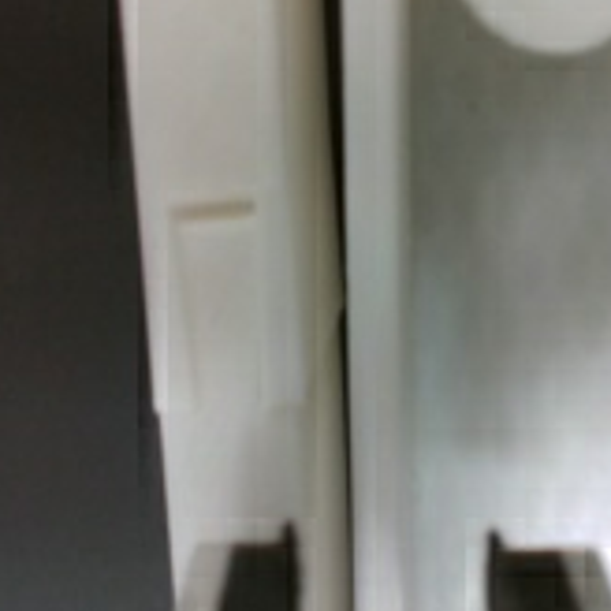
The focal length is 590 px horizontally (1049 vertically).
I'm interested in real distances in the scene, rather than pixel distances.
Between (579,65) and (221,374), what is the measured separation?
0.061 metres

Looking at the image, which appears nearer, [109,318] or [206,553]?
[206,553]

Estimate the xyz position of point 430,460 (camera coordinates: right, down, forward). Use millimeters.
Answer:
(22, 15, 103)

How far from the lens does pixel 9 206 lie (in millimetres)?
118

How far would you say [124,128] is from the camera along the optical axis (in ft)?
0.360

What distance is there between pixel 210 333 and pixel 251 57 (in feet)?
0.071

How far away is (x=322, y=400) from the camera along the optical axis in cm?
8.3

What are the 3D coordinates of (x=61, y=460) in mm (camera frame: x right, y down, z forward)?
(-49, 17, 123)

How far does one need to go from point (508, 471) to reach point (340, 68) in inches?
1.91

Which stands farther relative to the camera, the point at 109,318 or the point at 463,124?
the point at 109,318

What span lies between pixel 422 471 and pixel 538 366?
0.073 feet

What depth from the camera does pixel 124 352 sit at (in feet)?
0.381

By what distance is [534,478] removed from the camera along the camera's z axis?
3.90 inches

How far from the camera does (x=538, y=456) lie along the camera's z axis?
0.098 metres

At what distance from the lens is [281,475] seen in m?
0.083

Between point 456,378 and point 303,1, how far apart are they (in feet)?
0.145

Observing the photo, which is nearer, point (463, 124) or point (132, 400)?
point (463, 124)

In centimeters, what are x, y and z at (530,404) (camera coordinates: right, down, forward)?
(3.8, 0.9, 9.7)

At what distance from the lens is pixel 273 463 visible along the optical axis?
8.3 centimetres

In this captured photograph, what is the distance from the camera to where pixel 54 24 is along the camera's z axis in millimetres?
110

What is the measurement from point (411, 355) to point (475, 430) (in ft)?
0.044
